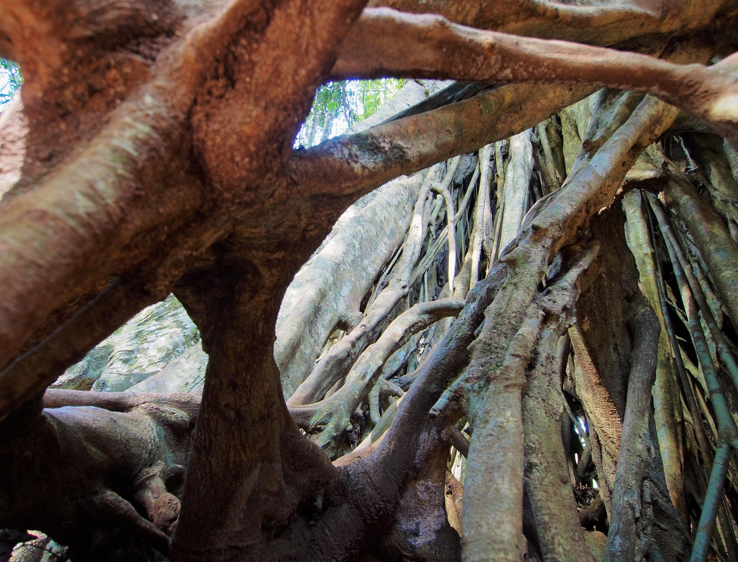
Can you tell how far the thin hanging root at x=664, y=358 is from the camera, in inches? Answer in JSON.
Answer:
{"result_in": 118.2}
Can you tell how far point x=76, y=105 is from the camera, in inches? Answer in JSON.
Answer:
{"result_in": 50.5}
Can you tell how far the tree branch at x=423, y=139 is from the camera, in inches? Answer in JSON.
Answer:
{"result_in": 66.4}
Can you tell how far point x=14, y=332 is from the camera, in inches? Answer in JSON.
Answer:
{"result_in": 43.6}
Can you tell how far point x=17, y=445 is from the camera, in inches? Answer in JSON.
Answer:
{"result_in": 61.7}
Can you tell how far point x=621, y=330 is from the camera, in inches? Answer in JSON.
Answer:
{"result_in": 107.8}
